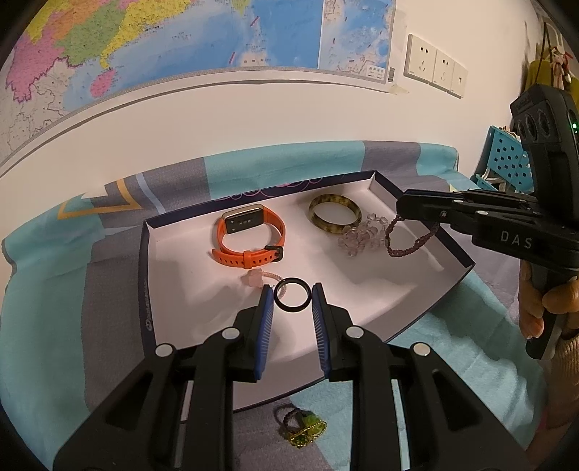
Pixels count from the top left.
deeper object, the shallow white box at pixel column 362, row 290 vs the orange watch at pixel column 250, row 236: the orange watch
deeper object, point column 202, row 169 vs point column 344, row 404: point column 202, row 169
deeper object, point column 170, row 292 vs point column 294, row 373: point column 170, row 292
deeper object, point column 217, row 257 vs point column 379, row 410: point column 217, row 257
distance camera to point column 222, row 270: 19.2 centimetres
